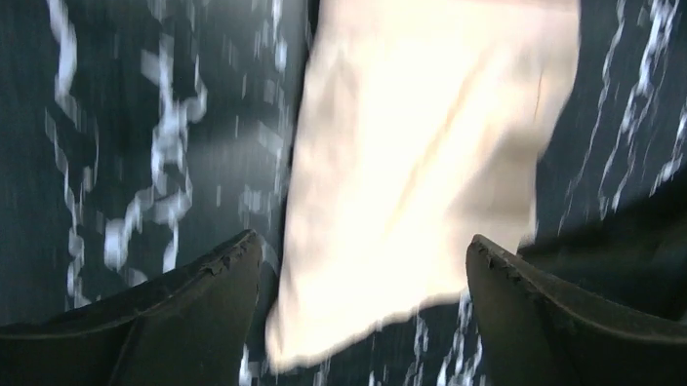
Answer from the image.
Range to the beige fabric located at (444,63)? (Unit: cm) Just the number.

23.7

Tell me if the beige fabric located at (444,63) is further right than the fingers. Return a boolean.

True

